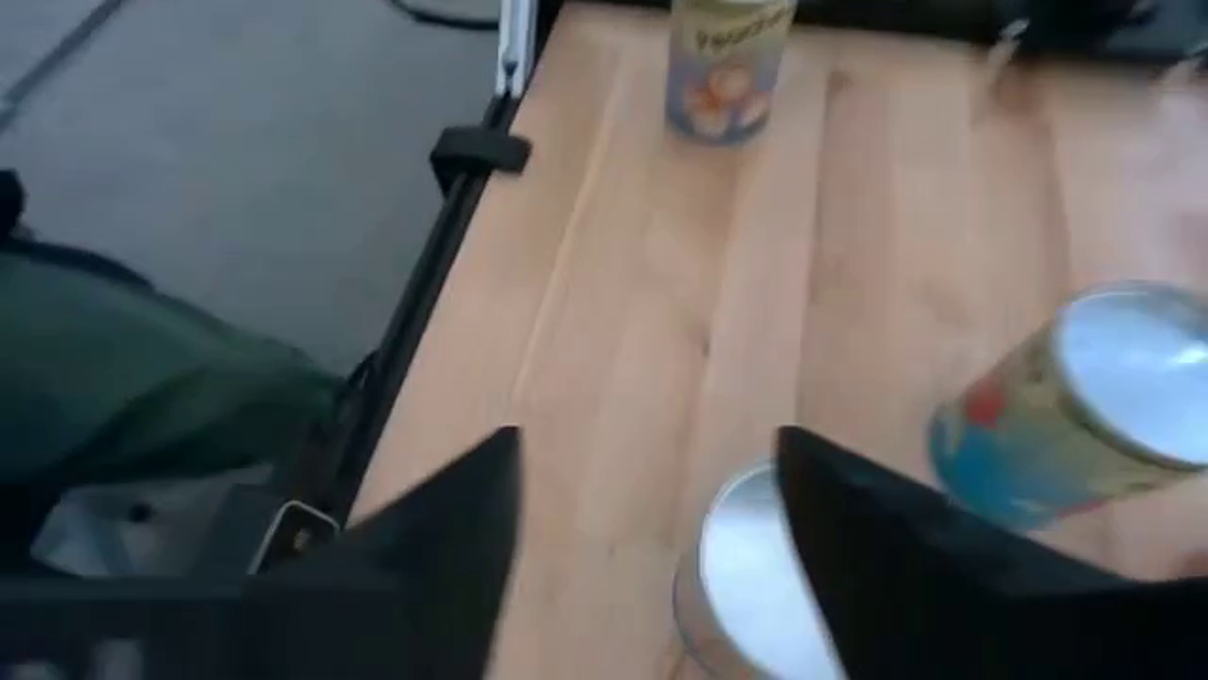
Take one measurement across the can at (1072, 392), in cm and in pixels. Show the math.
Physical size ≈ 6.6 cm
Endpoints: (1049, 324), (1109, 499)
Apparent size = √((1109 - 1049)² + (499 - 324)²) = 185 px
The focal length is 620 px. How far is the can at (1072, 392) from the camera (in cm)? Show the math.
Distance from the camera = focal length × physical size / apparent size = 620 × 6.6 / 185 = 22.1 cm
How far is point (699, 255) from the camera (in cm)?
34.8
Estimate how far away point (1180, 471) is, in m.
0.192
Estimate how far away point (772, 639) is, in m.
0.170
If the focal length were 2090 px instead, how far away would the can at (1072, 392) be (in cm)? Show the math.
Distance from the camera = focal length × physical size / apparent size = 2090 × 6.6 / 185 = 74.6 cm
